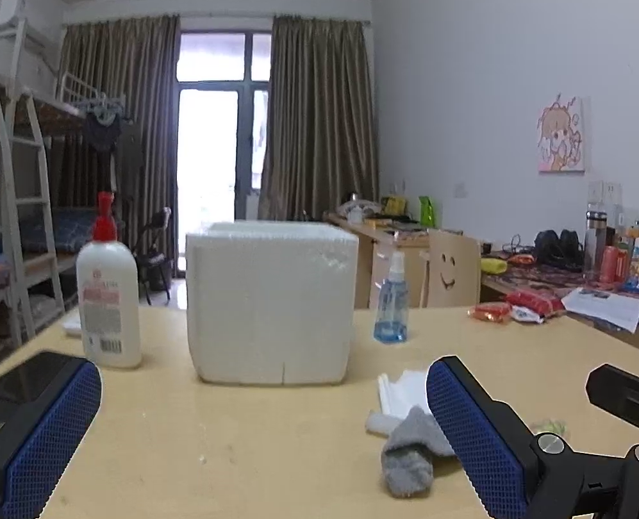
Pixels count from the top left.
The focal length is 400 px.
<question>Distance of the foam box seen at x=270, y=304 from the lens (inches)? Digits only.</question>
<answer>15.3</answer>
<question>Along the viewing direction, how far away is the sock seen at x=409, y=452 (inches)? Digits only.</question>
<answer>10.0</answer>
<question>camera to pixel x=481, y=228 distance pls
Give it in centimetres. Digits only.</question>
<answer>205.0</answer>
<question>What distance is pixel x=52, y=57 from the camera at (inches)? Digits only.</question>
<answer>116.9</answer>
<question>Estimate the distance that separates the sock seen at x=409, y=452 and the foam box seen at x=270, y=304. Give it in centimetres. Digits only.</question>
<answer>20.0</answer>
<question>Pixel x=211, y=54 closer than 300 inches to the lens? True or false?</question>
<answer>True.</answer>
